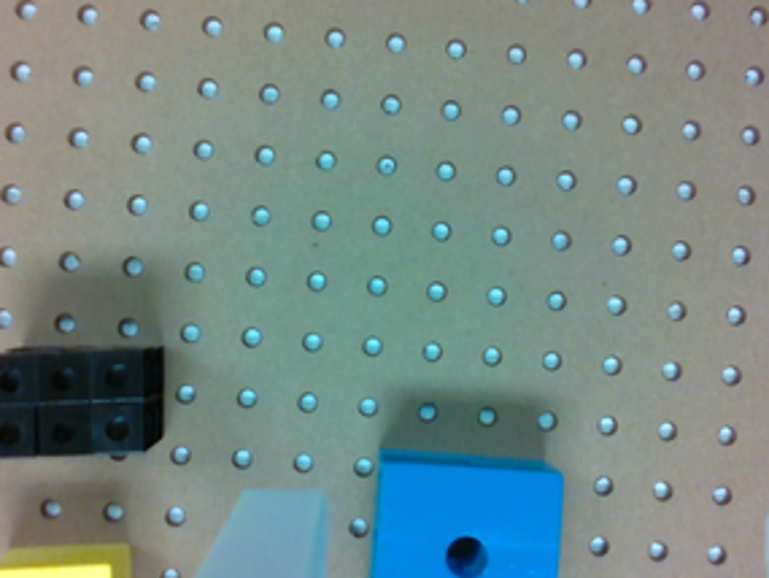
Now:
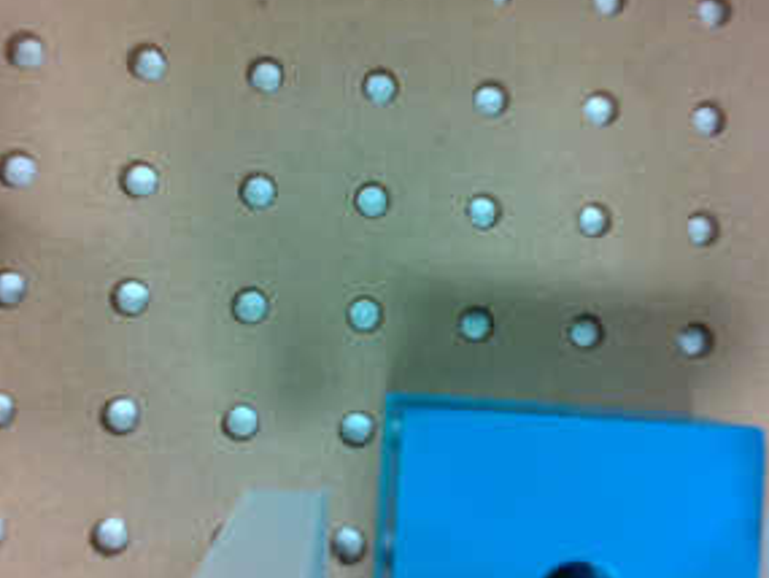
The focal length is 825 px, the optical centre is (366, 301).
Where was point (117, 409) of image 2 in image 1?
[240, 455]
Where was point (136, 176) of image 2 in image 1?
[250, 334]
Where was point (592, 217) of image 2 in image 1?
[492, 353]
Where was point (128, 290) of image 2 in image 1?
[245, 394]
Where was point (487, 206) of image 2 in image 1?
[434, 348]
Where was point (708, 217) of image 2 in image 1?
[556, 354]
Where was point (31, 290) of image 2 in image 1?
[198, 395]
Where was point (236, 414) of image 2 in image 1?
[300, 458]
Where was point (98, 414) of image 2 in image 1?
[231, 458]
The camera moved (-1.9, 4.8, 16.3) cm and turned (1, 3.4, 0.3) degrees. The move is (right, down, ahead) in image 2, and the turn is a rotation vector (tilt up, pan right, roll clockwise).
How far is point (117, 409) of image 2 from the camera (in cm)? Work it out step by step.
In image 1: (240, 455)
Lens distortion: small
Without the rotation = (240, 455) rotated by (-1, -3.4, -0.3) degrees = (190, 473)
Parallax in x = 190 − 117 = 73 px
Pixels from centre = 190 − 366 = -176 px
Depth = (focal length × move right − pixels from centre × move ahead) / parallax = (825 × (-1.9) − (-176) × 16.3) / 73 = (-1567.5 − (-2868.8)) / 73 = 1301.3 / 73 = 17.8 cm
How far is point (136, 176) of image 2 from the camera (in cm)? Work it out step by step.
In image 1: (250, 334)
Lens distortion: small
Without the rotation = (250, 334) rotated by (-1, -3.4, -0.3) degrees = (200, 350)
Parallax in y = 350 − 176 = 174 px
Pixels from centre = 350 − 301 = 49 px
Depth = (focal length × move down − pixels from centre × move ahead) / parallax = (825 × 4.8 − 49 × 16.3) / 174 = (3960 − 798.7) / 174 = 3161.3 / 174 = 18.2 cm
